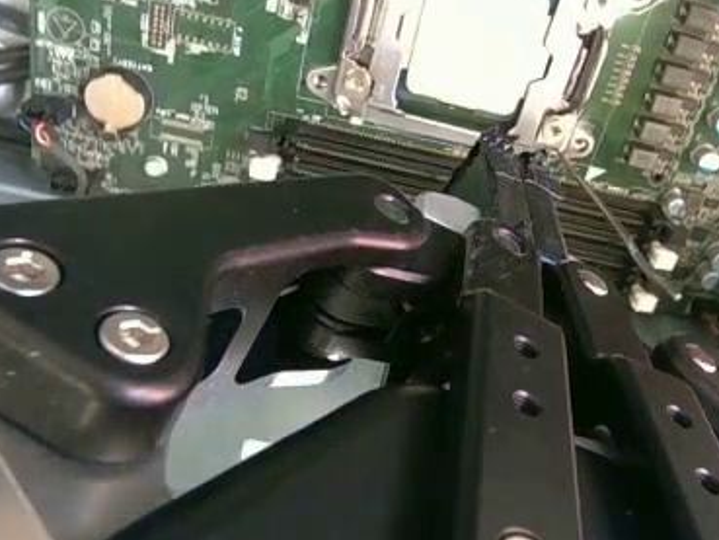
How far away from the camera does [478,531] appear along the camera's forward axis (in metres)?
0.063

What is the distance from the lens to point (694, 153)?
0.863 ft

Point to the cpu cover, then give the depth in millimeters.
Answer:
(382, 0), 240 millimeters

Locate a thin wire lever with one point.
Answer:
[634, 252]

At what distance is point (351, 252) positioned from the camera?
10.2 centimetres

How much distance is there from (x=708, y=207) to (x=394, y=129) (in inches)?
4.76

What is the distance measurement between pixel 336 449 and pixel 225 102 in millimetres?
214

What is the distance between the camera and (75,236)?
0.080 meters

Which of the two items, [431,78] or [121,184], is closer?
[431,78]

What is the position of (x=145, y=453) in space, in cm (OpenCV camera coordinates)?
(-1.9, 1.6, 7.3)

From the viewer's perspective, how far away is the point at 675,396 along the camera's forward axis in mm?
94

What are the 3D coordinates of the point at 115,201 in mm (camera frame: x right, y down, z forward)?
(-26, -8, 87)

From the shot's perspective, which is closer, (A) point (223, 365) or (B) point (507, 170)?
(A) point (223, 365)

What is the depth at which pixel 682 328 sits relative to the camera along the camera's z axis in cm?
30.1

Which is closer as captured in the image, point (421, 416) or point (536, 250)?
point (421, 416)

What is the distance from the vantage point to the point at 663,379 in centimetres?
9.8

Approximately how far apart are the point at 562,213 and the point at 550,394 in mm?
206

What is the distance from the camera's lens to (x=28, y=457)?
0.070 meters

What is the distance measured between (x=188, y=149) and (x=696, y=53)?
0.585 feet
